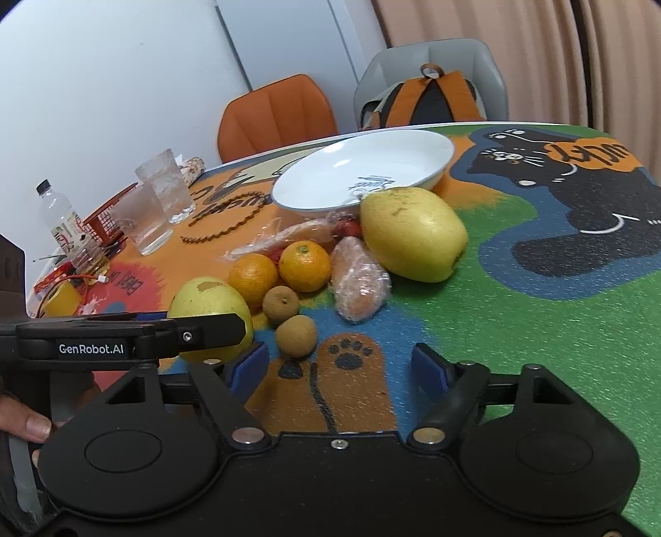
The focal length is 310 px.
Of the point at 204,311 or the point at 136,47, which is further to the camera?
the point at 136,47

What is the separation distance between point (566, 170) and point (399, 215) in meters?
0.251

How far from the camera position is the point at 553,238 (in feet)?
0.663

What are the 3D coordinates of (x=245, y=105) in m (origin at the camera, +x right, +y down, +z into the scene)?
(-0.385, -0.684, 1.091)

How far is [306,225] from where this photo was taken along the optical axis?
24.7 centimetres

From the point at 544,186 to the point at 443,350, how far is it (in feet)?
0.720

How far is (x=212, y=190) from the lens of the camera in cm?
58.0

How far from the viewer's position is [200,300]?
0.177 meters

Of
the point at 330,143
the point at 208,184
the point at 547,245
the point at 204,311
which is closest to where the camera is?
the point at 204,311

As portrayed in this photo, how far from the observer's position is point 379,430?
144 millimetres

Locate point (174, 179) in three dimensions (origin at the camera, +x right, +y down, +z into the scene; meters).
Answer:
(-0.284, -0.159, 0.458)

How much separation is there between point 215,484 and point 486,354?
0.155 metres

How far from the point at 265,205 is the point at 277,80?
101.0cm

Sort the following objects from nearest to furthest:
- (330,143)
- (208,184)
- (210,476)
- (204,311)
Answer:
(210,476)
(204,311)
(330,143)
(208,184)

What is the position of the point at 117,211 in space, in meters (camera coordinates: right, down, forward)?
(-0.347, -0.094, 0.384)

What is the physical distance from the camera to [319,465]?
1.94 inches

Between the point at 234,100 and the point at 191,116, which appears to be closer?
the point at 191,116

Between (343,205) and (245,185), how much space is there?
1.119ft

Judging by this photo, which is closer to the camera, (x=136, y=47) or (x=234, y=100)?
(x=136, y=47)

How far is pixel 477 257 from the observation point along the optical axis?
0.216m

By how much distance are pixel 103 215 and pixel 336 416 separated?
0.730 metres

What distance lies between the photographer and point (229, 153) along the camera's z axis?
111.0 cm

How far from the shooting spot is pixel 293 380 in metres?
0.185
